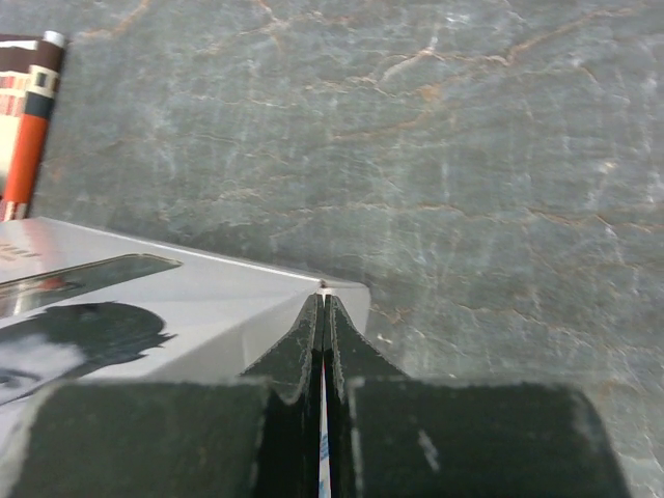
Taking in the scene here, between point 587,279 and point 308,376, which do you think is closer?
point 308,376

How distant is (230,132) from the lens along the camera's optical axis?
31.6cm

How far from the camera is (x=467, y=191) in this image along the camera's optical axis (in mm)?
232

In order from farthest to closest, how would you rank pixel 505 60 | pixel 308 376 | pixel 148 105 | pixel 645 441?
1. pixel 148 105
2. pixel 505 60
3. pixel 645 441
4. pixel 308 376

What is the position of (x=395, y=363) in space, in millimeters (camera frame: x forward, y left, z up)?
(243, -39, -68)

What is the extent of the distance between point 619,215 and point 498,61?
0.107 meters

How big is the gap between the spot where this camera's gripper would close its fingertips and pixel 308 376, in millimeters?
68

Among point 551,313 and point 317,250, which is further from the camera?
point 317,250

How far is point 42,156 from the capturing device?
43.4 cm

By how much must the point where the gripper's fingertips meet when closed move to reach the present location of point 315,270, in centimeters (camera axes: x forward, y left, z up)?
(12.4, 0.8, 0.7)

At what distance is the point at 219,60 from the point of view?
0.328 metres

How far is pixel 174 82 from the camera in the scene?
350 mm

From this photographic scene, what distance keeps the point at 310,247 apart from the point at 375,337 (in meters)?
0.073

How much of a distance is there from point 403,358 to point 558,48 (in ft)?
0.632

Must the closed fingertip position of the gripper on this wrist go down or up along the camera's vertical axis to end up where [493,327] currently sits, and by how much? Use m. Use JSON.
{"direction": "down", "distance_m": 0.021}

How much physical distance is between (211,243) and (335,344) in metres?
0.238

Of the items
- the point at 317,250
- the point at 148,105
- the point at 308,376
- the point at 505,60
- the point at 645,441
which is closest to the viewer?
the point at 308,376

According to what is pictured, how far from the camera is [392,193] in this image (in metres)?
0.253

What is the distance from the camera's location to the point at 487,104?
0.759 ft

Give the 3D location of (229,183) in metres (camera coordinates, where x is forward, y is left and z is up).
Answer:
(0.313, 0.077, 0.052)

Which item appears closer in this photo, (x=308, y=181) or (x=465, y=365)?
(x=465, y=365)

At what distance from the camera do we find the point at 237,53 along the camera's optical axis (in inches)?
12.61

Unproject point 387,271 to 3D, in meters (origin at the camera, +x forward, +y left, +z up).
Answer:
(0.250, -0.035, -0.013)

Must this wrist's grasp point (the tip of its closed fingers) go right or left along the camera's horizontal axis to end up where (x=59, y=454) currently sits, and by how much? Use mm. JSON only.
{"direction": "left", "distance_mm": 19}

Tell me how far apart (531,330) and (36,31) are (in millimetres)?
584

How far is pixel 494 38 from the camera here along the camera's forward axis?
0.233 metres

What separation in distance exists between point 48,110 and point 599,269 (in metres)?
0.512
